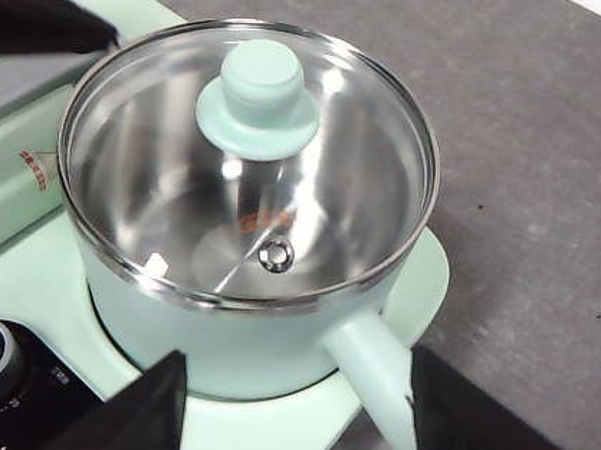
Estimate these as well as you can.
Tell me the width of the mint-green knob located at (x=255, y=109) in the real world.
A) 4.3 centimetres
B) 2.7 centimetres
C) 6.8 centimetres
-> A
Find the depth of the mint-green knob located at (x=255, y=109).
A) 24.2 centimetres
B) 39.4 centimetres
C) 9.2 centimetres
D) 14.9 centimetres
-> A
